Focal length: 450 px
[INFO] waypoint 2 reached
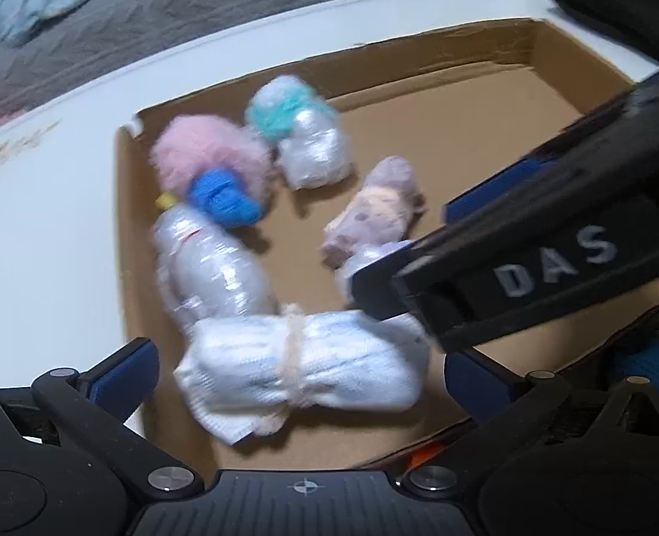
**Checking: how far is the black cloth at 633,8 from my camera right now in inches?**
12

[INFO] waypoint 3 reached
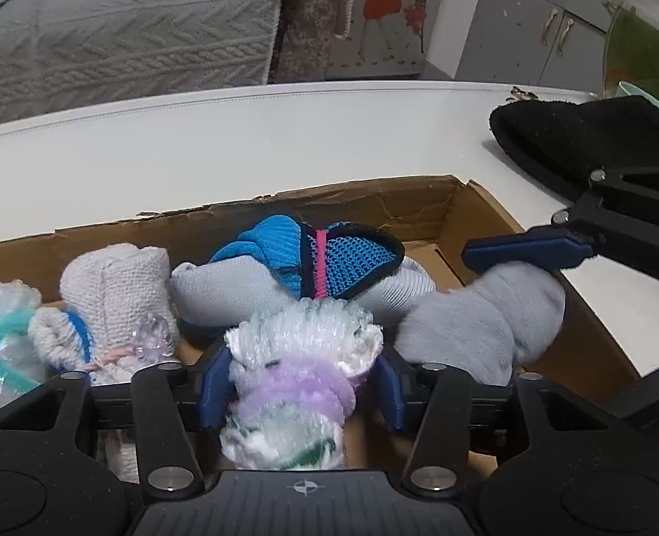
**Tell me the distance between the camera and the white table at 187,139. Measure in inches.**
11

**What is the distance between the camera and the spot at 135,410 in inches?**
3

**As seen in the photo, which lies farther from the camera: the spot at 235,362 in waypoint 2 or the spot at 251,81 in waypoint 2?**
spot at 251,81 in waypoint 2

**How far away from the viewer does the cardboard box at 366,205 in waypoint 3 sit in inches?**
8

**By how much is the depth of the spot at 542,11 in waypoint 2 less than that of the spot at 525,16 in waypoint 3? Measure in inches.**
28

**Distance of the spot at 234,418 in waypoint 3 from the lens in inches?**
4

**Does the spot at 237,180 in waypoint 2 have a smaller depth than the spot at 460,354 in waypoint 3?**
no

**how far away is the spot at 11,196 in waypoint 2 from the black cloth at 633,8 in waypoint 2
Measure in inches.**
24

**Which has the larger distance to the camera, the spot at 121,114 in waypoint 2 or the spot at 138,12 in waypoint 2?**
spot at 138,12 in waypoint 2

